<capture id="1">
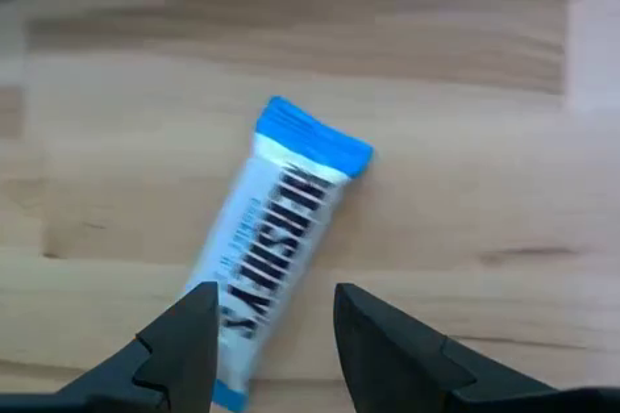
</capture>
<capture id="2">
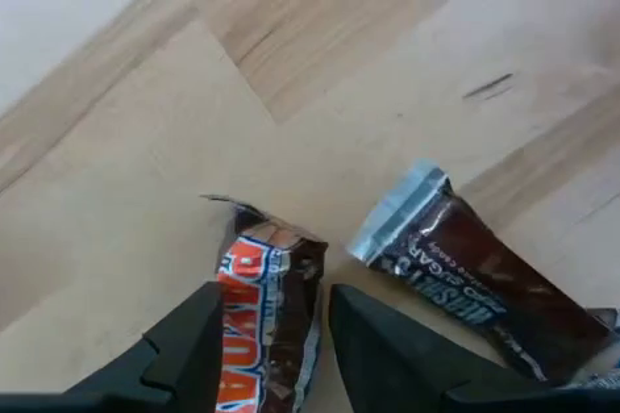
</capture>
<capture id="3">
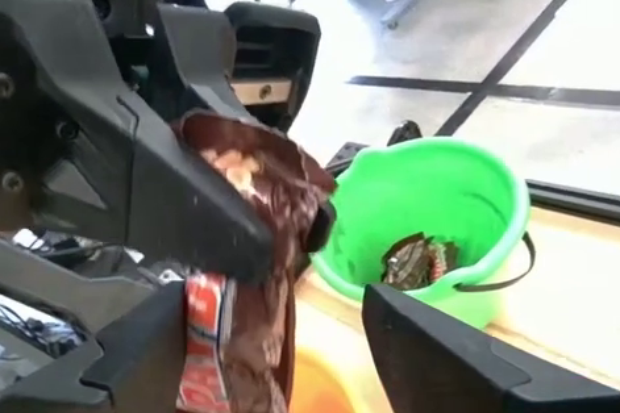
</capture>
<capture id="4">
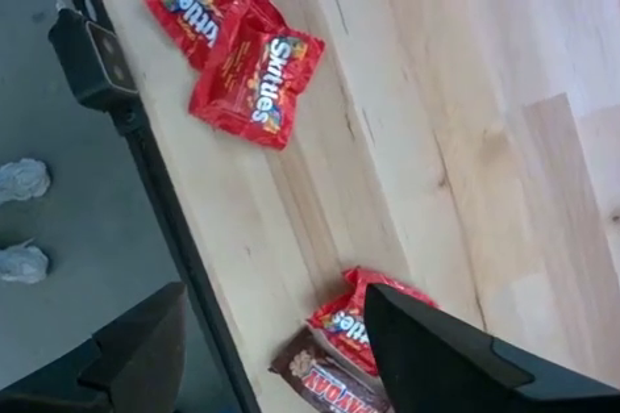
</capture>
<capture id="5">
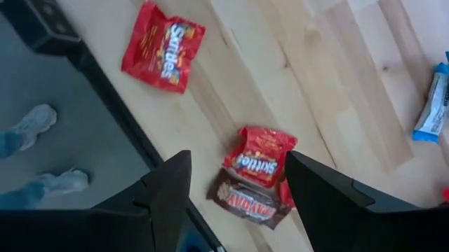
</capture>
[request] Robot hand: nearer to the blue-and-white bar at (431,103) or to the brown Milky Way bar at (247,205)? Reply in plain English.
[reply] Should be the brown Milky Way bar.
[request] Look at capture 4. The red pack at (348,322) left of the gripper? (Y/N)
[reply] N
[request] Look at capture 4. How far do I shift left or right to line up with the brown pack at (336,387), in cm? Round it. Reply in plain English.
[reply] Just about 5cm to the right.
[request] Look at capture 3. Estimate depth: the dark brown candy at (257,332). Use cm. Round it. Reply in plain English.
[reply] The dark brown candy at (257,332) sits about 9cm away.
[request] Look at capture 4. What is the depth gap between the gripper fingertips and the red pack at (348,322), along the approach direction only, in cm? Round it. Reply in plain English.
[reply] Approx. 16cm.
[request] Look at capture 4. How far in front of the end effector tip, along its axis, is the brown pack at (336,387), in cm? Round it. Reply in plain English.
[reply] It's 15cm.
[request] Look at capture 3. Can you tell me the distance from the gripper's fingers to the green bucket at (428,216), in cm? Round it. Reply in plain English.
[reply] My estimate: 36cm.
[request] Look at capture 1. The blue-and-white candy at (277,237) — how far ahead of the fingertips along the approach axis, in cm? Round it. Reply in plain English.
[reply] Approx. 2cm.
